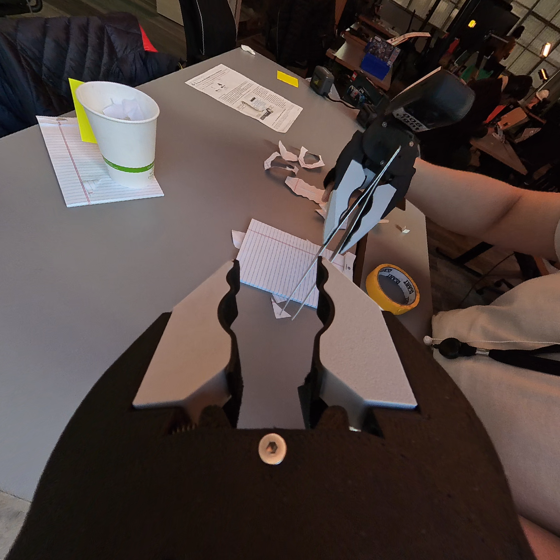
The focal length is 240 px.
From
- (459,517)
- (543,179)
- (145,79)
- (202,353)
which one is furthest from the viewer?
(543,179)

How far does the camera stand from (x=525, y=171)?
2709 millimetres

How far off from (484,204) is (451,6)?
746.3 centimetres

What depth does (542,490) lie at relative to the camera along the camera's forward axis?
0.220 metres

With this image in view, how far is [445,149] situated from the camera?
2644 millimetres

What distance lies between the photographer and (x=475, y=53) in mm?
4047

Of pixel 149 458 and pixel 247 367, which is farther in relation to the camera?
pixel 247 367

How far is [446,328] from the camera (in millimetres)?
394

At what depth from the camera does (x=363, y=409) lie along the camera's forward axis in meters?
0.062

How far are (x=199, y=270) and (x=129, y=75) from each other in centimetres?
85.2

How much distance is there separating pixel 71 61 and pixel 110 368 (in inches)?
39.19

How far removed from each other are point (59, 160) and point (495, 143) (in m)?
4.168

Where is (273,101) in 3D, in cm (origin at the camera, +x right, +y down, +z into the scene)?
(-2.0, -53.0, 72.1)

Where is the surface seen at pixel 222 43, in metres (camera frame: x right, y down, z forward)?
(-0.403, -1.651, 1.692)

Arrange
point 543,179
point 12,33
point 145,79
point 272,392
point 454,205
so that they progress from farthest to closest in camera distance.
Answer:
point 543,179
point 145,79
point 12,33
point 454,205
point 272,392

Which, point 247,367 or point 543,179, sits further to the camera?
point 543,179

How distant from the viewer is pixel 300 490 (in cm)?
4.4

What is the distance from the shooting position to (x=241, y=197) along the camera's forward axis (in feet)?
1.491

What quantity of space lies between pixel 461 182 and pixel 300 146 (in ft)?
1.266

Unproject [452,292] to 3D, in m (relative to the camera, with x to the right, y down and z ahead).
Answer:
(1.552, 0.122, 2.158)

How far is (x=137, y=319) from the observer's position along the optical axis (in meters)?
0.283

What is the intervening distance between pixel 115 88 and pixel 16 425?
0.401 m
